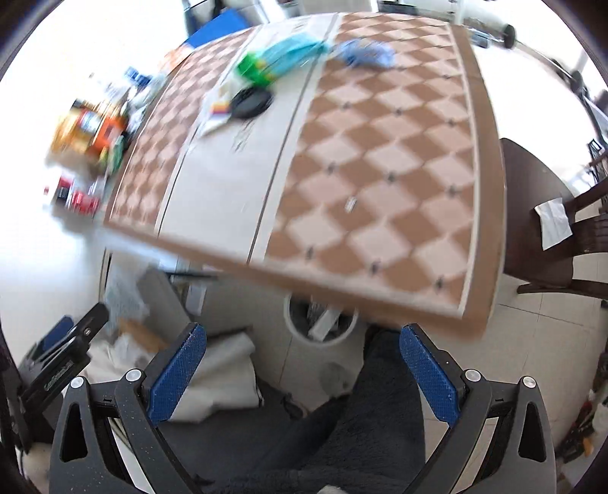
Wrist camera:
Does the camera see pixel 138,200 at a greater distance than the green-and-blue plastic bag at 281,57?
Yes.
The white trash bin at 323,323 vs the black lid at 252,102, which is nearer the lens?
The black lid.
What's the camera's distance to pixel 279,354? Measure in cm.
113.7 cm.
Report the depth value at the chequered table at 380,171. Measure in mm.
314 mm.
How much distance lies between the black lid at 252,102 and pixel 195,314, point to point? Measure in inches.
50.4 in.
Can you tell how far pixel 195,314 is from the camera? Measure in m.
1.323 m.
